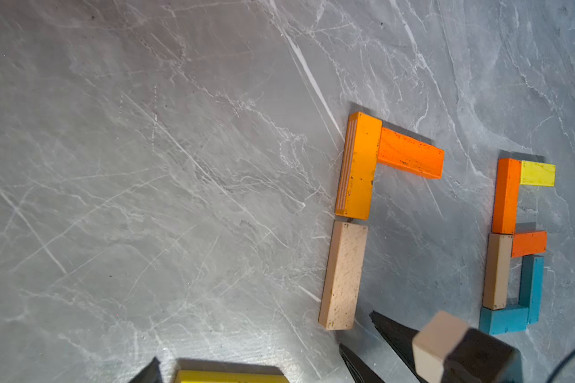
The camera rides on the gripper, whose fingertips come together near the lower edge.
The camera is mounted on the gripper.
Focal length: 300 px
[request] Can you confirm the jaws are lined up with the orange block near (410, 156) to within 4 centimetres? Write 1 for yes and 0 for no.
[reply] 0
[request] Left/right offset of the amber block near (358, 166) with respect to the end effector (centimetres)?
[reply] 4.8 centimetres to the right
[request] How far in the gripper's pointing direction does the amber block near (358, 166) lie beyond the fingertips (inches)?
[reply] 7.5 inches
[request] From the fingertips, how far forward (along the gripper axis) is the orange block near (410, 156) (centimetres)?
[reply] 22.2 centimetres
